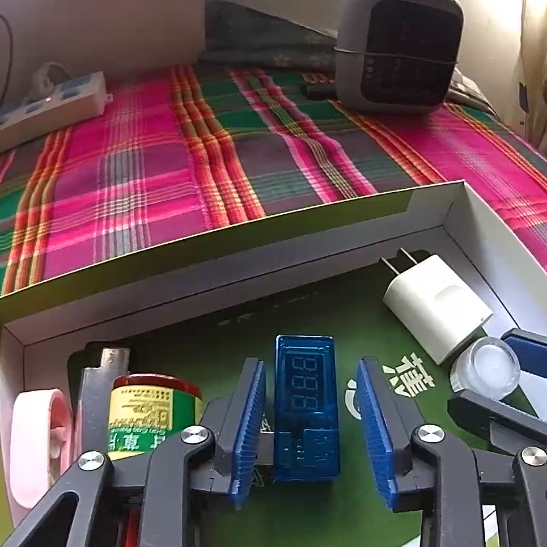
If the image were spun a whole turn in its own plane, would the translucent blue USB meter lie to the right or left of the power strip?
right
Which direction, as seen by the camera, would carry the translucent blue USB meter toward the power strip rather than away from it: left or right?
left
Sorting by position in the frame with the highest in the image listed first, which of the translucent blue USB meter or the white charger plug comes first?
the white charger plug
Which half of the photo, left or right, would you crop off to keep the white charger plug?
left
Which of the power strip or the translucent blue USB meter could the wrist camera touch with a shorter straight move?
the translucent blue USB meter
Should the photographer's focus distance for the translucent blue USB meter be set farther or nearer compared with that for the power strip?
nearer
